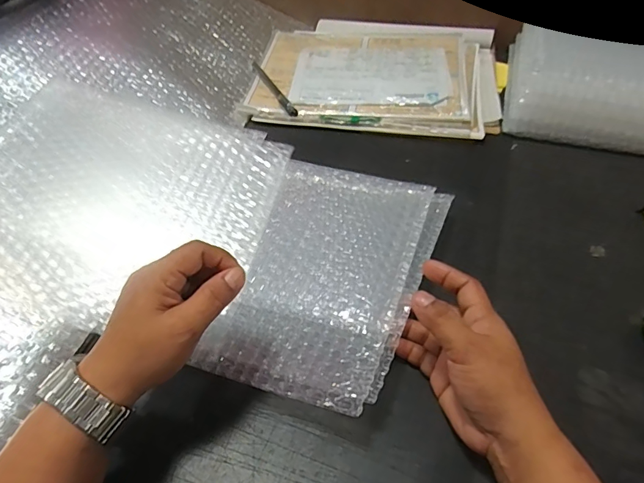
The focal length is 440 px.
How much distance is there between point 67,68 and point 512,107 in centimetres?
54.5

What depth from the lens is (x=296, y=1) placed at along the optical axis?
29.60 inches

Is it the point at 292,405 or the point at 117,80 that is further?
the point at 117,80

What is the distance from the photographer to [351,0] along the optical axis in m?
0.72

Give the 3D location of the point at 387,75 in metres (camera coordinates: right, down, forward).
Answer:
(0.094, -0.238, 0.626)

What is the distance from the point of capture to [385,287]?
0.35 meters

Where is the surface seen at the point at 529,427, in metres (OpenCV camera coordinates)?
(0.121, 0.108, 0.255)

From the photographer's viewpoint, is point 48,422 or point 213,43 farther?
point 213,43

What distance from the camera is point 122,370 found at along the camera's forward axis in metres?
0.26

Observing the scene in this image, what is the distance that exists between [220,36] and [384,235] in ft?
1.54

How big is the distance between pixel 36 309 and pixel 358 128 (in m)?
0.40

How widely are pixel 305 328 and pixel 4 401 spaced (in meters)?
0.23

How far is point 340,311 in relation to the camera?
34.4cm

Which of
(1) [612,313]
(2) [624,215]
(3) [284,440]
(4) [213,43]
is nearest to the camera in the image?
(3) [284,440]

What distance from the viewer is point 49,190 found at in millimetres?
406

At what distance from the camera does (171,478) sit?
0.988ft

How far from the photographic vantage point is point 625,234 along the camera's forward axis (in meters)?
0.43

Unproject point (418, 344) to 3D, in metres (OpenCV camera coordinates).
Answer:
(0.076, 0.081, 0.343)

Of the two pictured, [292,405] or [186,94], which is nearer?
[292,405]

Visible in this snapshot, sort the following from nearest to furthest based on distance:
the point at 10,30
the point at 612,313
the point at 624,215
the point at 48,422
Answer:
the point at 48,422, the point at 612,313, the point at 624,215, the point at 10,30

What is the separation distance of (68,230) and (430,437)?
13.57 inches

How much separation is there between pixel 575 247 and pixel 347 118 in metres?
0.30

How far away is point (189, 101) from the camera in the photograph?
56.6 centimetres
